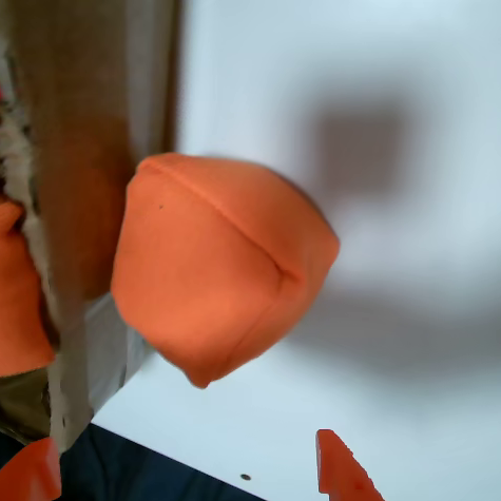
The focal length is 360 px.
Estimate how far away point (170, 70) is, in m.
0.107
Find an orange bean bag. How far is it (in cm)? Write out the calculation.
Pixel: (227, 252)
Endpoints: (131, 181), (290, 327)
Size in pixels = sqrt((290 - 131)**2 + (327 - 181)**2) = 216 px
Actual size ~ 5.5 cm
Distance = focal length * actual size / size in pixels = 360 * 5.5 / 216 = 9.2 cm
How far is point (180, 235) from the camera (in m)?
0.088
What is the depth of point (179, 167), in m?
0.089
